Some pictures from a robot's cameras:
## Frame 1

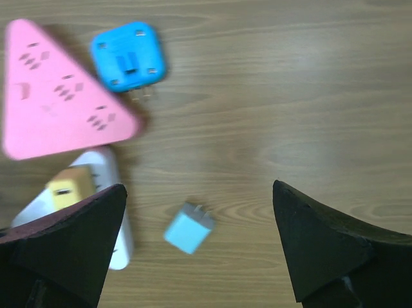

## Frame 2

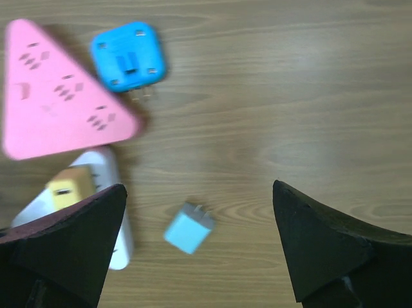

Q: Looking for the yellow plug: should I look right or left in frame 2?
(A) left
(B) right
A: (A) left
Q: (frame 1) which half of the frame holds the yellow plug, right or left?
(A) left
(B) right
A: (A) left
